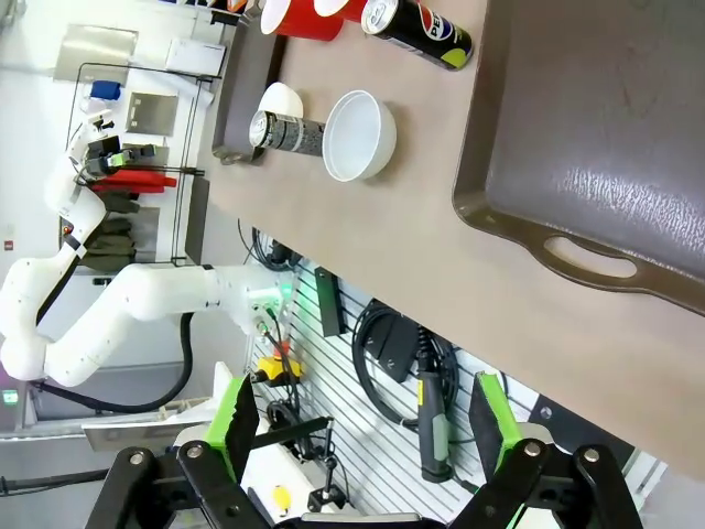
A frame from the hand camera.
The photo places the red cup at (300, 17) at a depth of 49.5cm.
The photo places the table at (386, 244) at a depth of 48.8cm.
The photo places point (457, 125) at a depth of 39.5cm.
The photo places point (451, 376) at a depth of 57.4cm.
The photo places point (34, 184) at a depth of 263.2cm.
The photo places point (462, 425) at a depth of 56.7cm.
Point (676, 436) lies at roughly 22.1cm from the camera.
Of point (52, 320) and point (213, 271), the camera is closer to point (213, 271).
